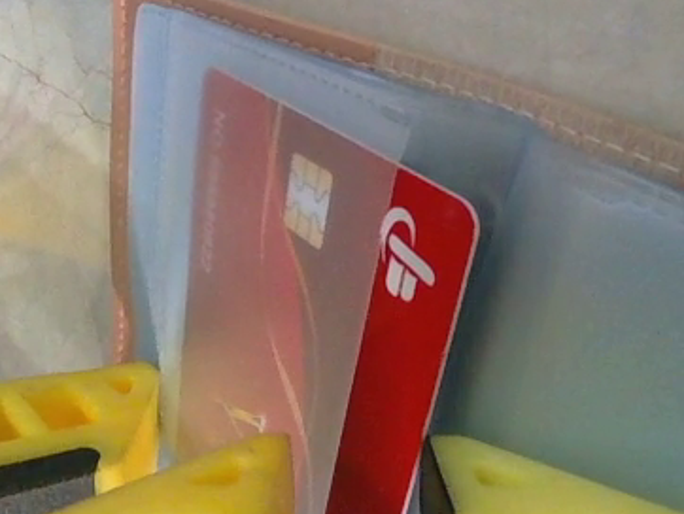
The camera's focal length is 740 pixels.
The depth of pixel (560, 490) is 7.6 cm.
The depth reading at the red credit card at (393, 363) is 8.7 cm.
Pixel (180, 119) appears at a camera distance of 12.3 cm.
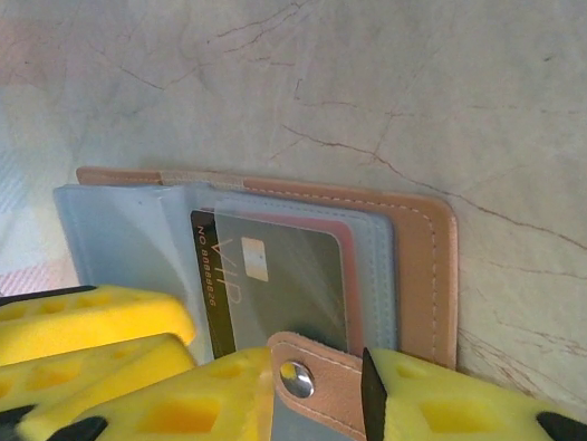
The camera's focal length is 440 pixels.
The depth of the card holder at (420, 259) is 8.2 cm.
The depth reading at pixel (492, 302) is 7.8 cm.
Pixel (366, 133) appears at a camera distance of 8.8 cm.
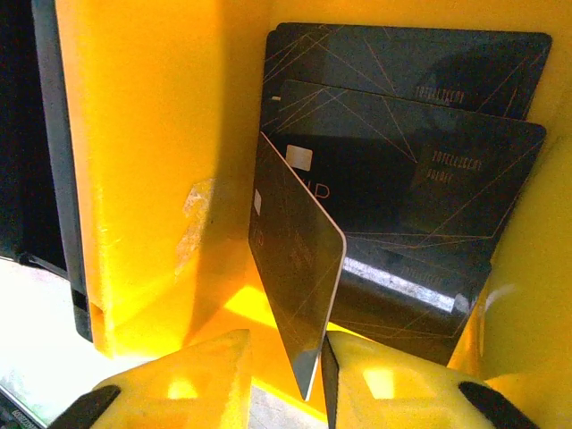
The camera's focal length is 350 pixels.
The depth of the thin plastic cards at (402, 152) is 12.0 cm.
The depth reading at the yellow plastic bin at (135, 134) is 9.2 cm.
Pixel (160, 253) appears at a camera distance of 11.5 cm.
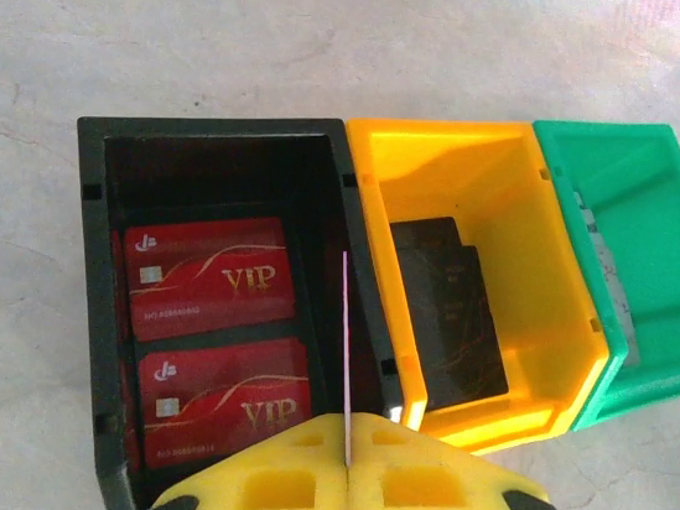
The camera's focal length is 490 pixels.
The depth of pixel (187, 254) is 26.7 cm.
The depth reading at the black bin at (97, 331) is 17.9 cm.
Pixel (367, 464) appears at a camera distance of 7.0 cm.
